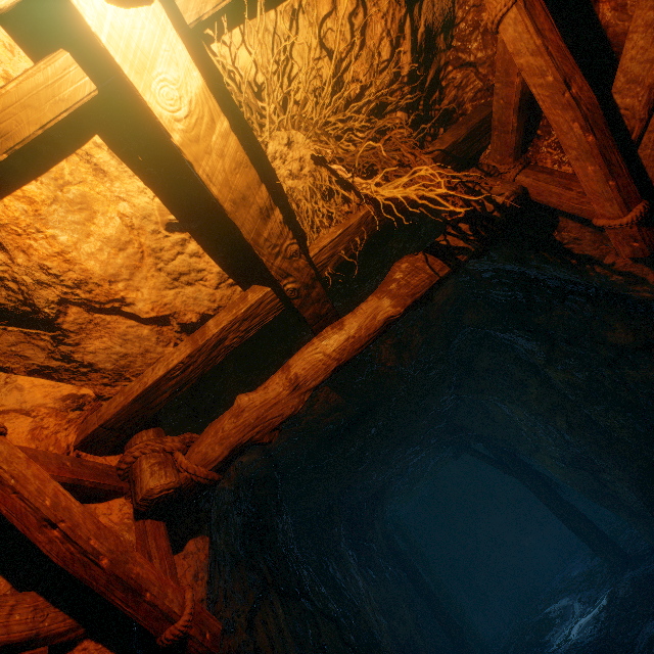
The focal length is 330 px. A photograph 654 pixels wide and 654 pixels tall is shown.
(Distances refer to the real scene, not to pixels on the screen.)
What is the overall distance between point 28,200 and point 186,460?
6.51ft

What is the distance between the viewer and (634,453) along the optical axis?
5.07 m

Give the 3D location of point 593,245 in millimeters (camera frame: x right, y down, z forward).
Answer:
(2546, -777, 3127)

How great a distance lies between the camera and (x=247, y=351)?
3.18 metres

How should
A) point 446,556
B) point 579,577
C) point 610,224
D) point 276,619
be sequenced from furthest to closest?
1. point 446,556
2. point 579,577
3. point 276,619
4. point 610,224

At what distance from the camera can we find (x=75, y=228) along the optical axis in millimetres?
1939

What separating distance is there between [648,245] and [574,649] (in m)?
8.14

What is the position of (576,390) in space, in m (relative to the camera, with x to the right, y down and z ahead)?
(3.85, 0.98, 5.04)

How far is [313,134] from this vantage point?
2.28 meters

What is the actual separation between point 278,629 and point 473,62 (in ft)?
19.1

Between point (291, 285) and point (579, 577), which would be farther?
point (579, 577)

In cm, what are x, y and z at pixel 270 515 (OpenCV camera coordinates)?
(-83, 277, 480)

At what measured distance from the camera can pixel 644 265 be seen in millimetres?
2906

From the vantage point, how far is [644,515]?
6.54 m

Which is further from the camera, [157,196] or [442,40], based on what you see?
[442,40]

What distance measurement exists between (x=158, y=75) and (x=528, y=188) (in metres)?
2.77

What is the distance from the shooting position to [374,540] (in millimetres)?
8633

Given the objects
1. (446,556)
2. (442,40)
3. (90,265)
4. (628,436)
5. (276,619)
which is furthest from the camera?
(446,556)

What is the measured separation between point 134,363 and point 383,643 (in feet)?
20.6

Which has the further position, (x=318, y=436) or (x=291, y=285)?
(x=318, y=436)

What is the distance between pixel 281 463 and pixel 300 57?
5022mm

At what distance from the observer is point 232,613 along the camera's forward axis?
3297mm

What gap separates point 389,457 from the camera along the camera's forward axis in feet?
26.7
